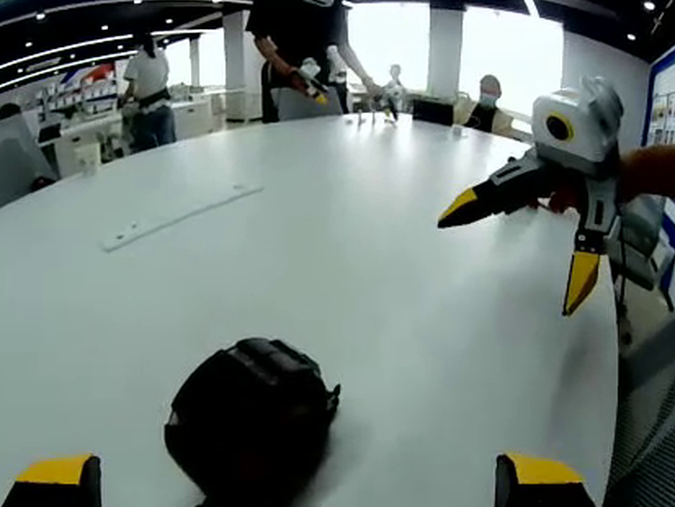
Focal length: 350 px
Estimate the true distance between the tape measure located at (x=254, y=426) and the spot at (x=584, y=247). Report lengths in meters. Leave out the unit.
0.26
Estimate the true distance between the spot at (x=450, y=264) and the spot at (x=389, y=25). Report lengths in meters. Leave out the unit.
5.88
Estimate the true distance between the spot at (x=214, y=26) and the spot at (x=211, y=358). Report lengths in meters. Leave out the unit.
7.36
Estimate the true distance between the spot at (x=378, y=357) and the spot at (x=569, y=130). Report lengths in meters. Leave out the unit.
0.25
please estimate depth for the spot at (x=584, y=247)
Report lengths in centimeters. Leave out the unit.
22
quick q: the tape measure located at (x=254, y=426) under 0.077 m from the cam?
Nope
